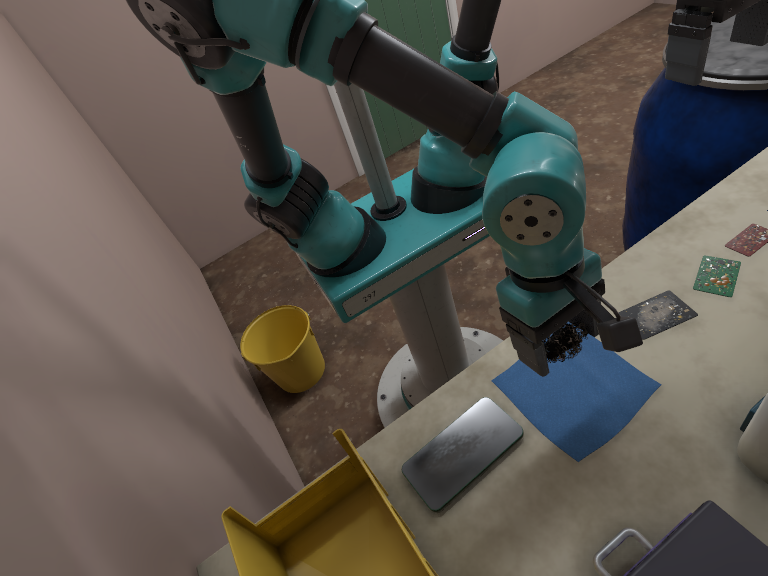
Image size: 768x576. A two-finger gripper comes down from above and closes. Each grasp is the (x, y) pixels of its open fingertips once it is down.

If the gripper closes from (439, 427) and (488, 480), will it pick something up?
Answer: Yes

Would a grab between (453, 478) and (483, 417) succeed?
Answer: No

